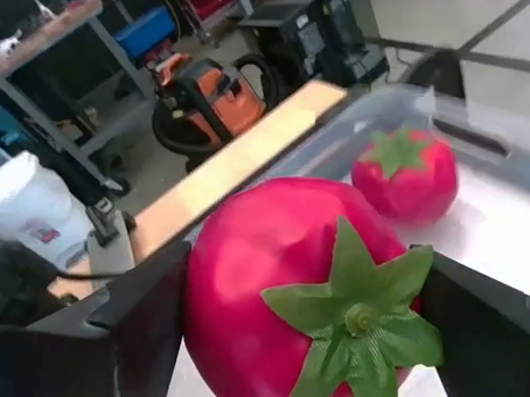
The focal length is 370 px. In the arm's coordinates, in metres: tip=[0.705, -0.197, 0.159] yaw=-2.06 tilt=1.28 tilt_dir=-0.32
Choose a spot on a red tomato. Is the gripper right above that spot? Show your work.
Red tomato: at (263, 248)
Going straight down, the gripper lands at: (306, 256)
Offset right in the picture ≈ -0.001 m
Offset up in the picture ≈ -0.015 m (measured parallel to the ground, though from here the point appears above the landing spot)
Picture right, in the arm's axes = (cos(yaw), sin(yaw)) = (cos(-2.06), sin(-2.06)) = (-0.470, -0.883)
Picture up, in the arm's axes = (-sin(yaw), cos(yaw)) = (0.883, -0.470)
Move = offset right × picture right + offset up × picture up = -0.001 × (-0.470, -0.883) + (-0.015) × (0.883, -0.470) = (-0.013, 0.008) m
Goal = tip + move = (0.705, -0.197) + (-0.013, 0.008) = (0.692, -0.189) m
Length of the move = √((-0.013)² + 0.008²) = 0.015 m
Lined up (within 0.02 m)? 0.015 < 0.02, so yes
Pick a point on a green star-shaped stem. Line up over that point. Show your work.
Green star-shaped stem: at (395, 151)
Going straight down, the gripper lands at: (306, 256)
Offset right in the picture ≈ 0.037 m
Offset up in the picture ≈ 0.128 m
Picture right, in the arm's axes = (cos(yaw), sin(yaw)) = (cos(-2.06), sin(-2.06)) = (-0.470, -0.883)
Picture up, in the arm's axes = (-sin(yaw), cos(yaw)) = (0.883, -0.470)
Move = offset right × picture right + offset up × picture up = 0.037 × (-0.470, -0.883) + 0.128 × (0.883, -0.470) = (0.096, -0.093) m
Goal = tip + move = (0.705, -0.197) + (0.096, -0.093) = (0.801, -0.290) m
Length of the move = √(0.096² + (-0.093)²) = 0.134 m
Lined up before the move (within 0.02 m)? 0.134 ≥ 0.02, so no
